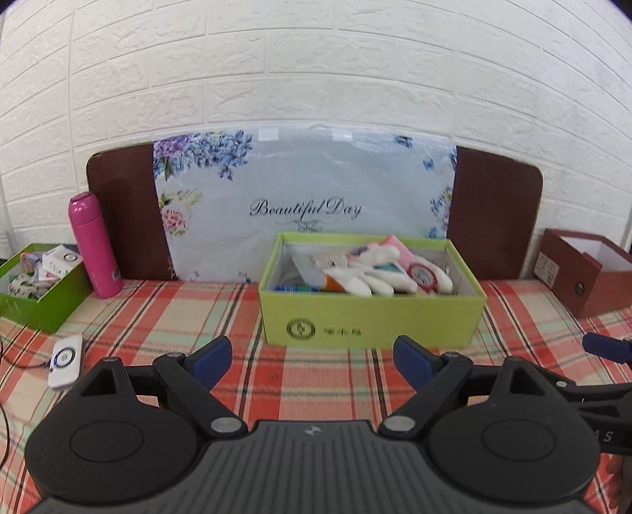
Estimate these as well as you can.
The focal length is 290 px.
**Which of the surface at <144, 359> or the surface at <290, 417> is the shorter distance from the camera?
A. the surface at <290, 417>
B. the surface at <144, 359>**
A

**Checking: how far is the surface at <482, 376> from my camera right now?
A. 4.7 inches
B. 3.2 inches
C. 2.2 inches
D. 6.9 inches**
B

**depth from camera for the surface at <429, 189>
A. 16.9 inches
B. 33.9 inches
C. 68.2 inches
D. 136.9 inches**
A

**If I'm looking through this camera, how far away is the surface at <553, 329>?
A. 44.1 inches
B. 25.2 inches
C. 14.4 inches
D. 77.0 inches**
C

